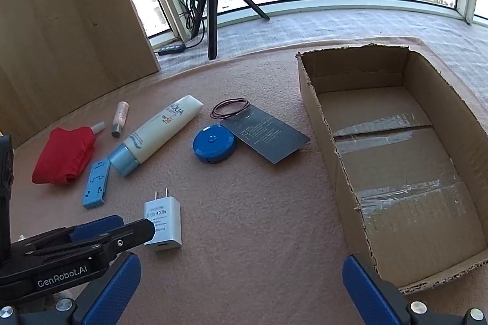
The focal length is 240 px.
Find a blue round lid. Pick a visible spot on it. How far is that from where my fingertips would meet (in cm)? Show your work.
Where the fingertips would meet: at (242, 251), depth ≈ 12.9 cm
Blue round lid: at (214, 143), depth ≈ 25.0 cm
Forward = object depth − fingertip depth = 25.0 − 12.9 = 12.1 cm
Right of the fingertips ≈ -2.8 cm
Down from the fingertips ≈ -8.0 cm
Total distance = √(forward² + right² + down²) = √(12.1² + (-2.8)² + (-8.0)²) = 14.8 cm
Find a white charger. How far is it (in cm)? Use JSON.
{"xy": [164, 212], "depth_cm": 20.9}
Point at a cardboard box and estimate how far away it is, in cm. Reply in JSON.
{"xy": [427, 203], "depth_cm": 17.3}
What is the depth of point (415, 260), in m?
0.153
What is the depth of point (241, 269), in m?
0.191
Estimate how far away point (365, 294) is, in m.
0.074
